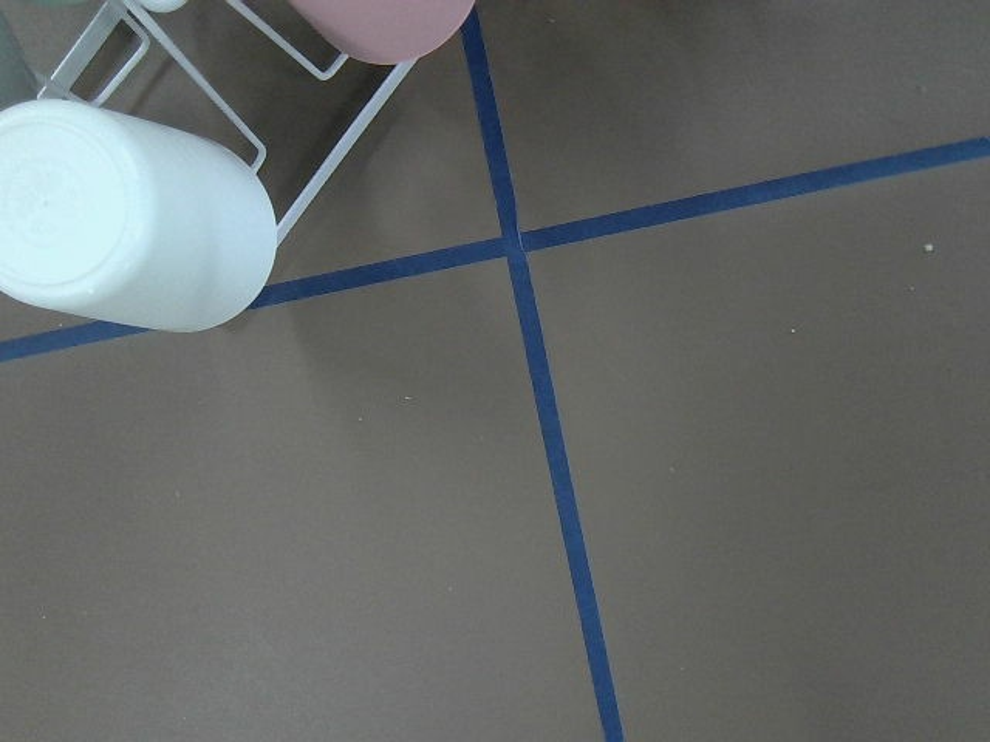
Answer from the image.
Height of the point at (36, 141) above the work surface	16.0 centimeters
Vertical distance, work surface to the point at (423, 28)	7.7 centimeters
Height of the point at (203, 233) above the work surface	13.1 centimeters
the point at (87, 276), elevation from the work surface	15.9 centimeters
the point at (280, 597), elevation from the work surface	0.0 centimeters
